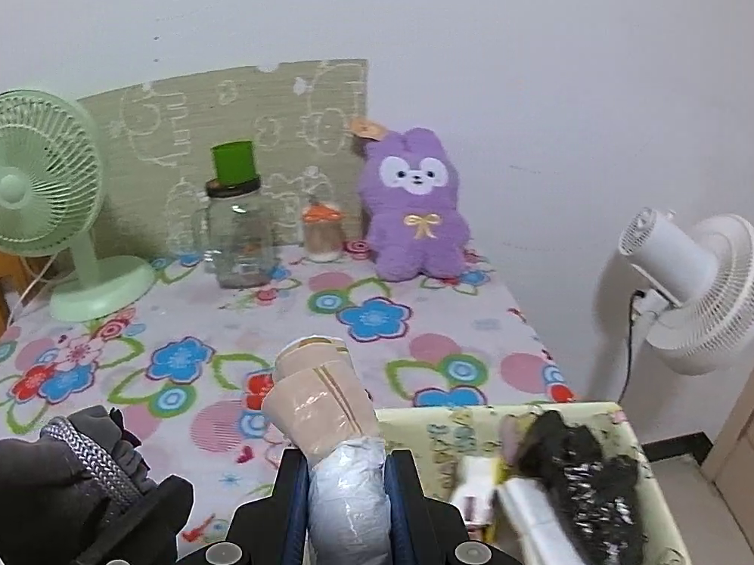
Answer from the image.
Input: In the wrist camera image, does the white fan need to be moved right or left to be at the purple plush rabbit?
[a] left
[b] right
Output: a
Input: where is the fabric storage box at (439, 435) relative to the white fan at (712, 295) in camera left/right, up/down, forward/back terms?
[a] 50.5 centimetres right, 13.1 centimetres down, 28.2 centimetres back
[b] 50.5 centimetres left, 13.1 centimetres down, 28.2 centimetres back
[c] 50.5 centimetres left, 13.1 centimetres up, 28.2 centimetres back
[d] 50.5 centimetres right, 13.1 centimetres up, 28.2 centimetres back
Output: b
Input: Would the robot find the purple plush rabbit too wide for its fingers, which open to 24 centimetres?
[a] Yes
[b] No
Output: b
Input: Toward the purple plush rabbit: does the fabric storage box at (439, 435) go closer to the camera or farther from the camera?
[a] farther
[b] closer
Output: a
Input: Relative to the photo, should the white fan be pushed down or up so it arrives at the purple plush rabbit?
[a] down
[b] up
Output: b
